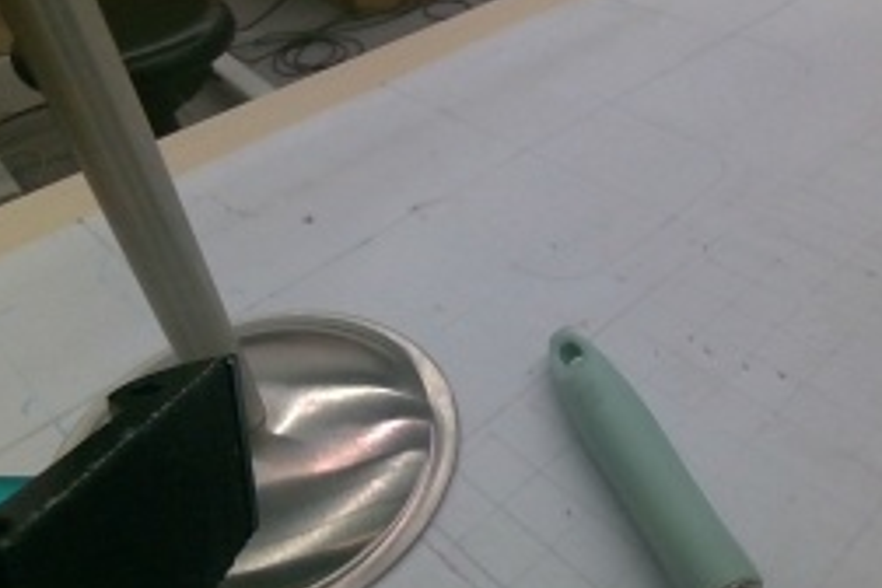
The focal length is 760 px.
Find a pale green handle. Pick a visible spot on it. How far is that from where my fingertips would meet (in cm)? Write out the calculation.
Where the fingertips would meet: at (608, 389), depth ≈ 11.2 cm
Pale green handle: at (694, 547), depth ≈ 21.4 cm
Ahead = object depth - fingertip depth = 21.4 - 11.2 = 10.2 cm
Right of the fingertips ≈ 3.4 cm
Down from the fingertips ≈ 5.1 cm
Straight-line distance = sqrt(ahead^2 + right^2 + down^2) = sqrt(10.2^2 + 3.4^2 + 5.1^2) = 11.9 cm
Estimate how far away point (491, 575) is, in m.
0.23
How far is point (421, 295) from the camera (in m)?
0.34
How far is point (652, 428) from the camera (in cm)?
25.0
